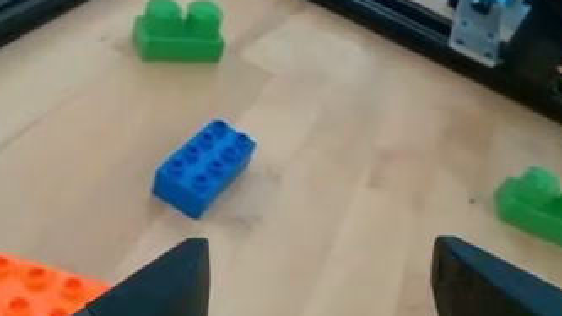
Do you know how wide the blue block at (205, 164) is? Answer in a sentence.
The real width of the blue block at (205, 164) is roughly 35 millimeters.
